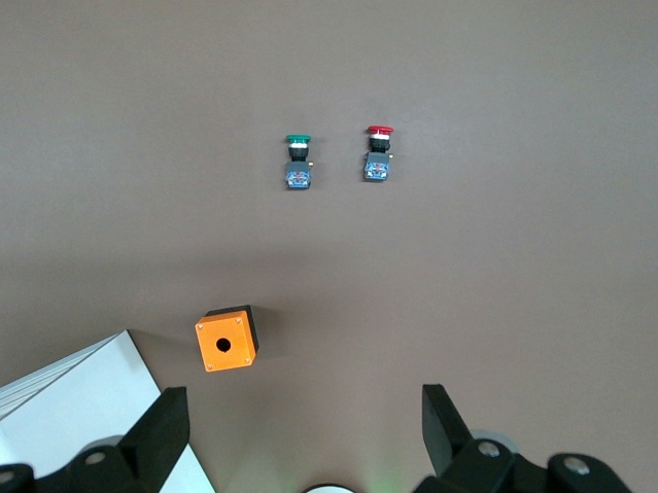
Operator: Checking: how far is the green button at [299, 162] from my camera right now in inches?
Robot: About 23.3 inches
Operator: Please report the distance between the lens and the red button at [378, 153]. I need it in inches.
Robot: About 23.2 inches
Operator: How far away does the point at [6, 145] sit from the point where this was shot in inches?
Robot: About 24.4 inches
